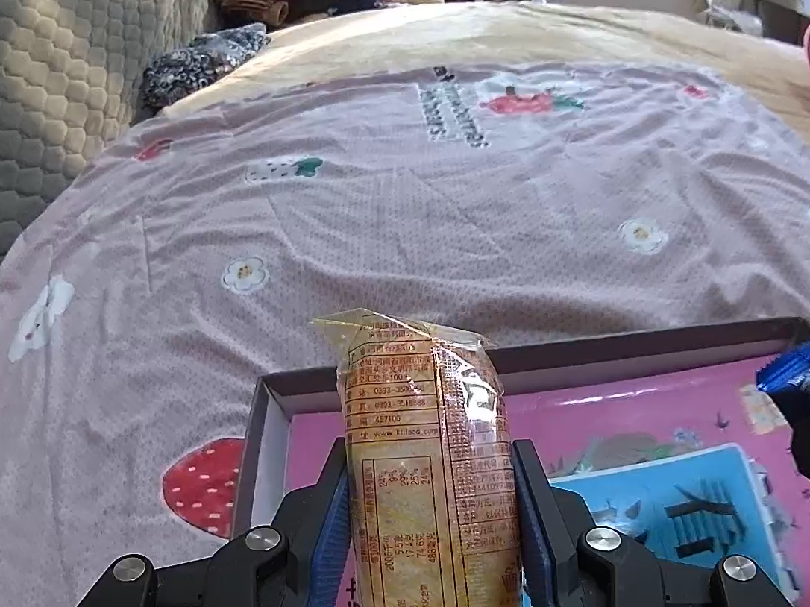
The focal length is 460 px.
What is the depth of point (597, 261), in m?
0.28
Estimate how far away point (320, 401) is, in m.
0.22
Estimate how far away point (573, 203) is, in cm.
31.9
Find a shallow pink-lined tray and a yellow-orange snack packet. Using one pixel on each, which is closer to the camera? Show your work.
Shallow pink-lined tray: pixel (632, 411), depth: about 21.4 cm
Yellow-orange snack packet: pixel (427, 493), depth: about 9.9 cm
Compare the depths: 9.9 < 21.4
Closer: yellow-orange snack packet
